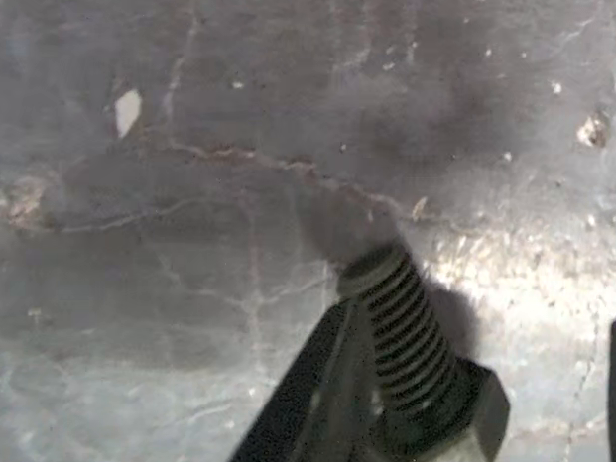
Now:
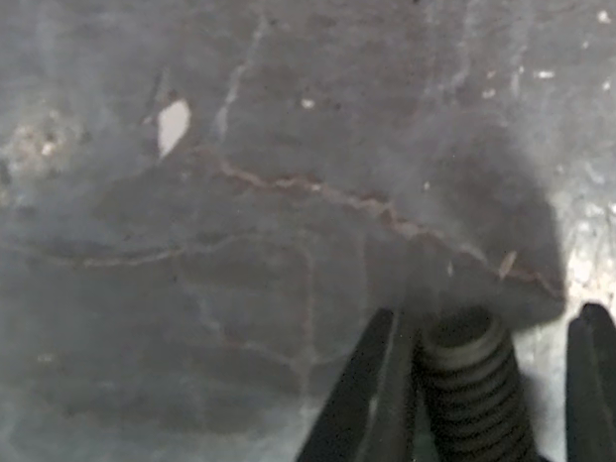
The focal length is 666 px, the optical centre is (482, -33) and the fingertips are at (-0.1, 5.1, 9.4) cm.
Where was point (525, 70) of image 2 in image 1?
[417, 45]
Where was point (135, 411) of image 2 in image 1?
[112, 354]
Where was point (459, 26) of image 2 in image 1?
[358, 12]
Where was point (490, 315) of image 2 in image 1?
[402, 248]
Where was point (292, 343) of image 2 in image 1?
[240, 288]
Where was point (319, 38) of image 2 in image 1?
[243, 30]
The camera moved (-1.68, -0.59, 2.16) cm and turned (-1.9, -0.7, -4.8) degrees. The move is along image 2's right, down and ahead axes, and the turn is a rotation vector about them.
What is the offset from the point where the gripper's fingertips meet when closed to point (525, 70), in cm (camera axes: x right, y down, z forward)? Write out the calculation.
Match in image 1: (417, 45)
Lens distortion: small
With the camera's turn undone = (417, 45) rotated by (1.9, 0.7, 4.8) degrees = (420, 17)
Disparity in x = 420 - 525 = -105 px
Pixels from centre = 420 - 482 = -62 px
Depth = (focal length · move right - pixels from centre · move ahead) / disparity = (666 · (-1.68) - (-62) · 2.16) / (-105) = (-1118.88 - (-133.92)) / (-105) = -984.96 / (-105) = 9.4 cm
Right of the camera = (x - centre x) · depth / focal length = (525 - 482) · 9.4 / 666 = 0.6 cm
Down from the camera = (y - centre y) · depth / focal length = (70 - (-33)) · 9.4 / 666 = 1.5 cm
Offset = (right, down, depth) - fingertips = (0.6, 1.5, 9.4) - (-0.1, 5.1, 9.4) = (0.7, -3.6, 0.0) cm
Between the fingers? no
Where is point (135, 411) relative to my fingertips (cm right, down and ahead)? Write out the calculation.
Match in image 1: (112, 354)
Lens distortion: small
With the camera's turn undone = (112, 354) rotated by (1.9, 0.7, 4.8) degrees = (100, 292)
Disparity in y = 292 - 411 = -119 px
Pixels from centre = 292 - (-33) = 325 px
Depth = (focal length · move down - pixels from centre · move ahead) / disparity = (666 · (-0.59) - 325 · 2.16) / (-119) = (-392.94 - 702) / (-119) = -1094.94 / (-119) = 9.2 cm
Right of the camera ≈ -4.8 cm
Down from the camera ≈ 5.8 cm
Offset = (right, down, depth) - fingertips = (-4.8, 5.8, 9.2) - (-0.1, 5.1, 9.4) = (-4.7, 0.7, -0.2) cm
Between the fingers? maybe
